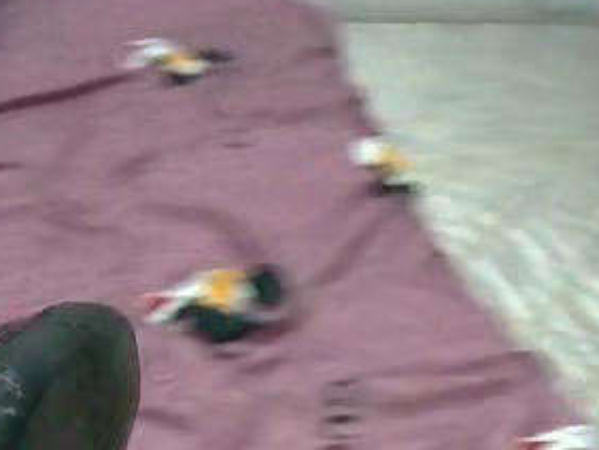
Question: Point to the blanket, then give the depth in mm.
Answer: (245, 427), 569 millimeters

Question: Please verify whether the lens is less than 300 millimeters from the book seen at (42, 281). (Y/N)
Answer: There isn't a book in this view.

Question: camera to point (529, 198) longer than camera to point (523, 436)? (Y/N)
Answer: Y

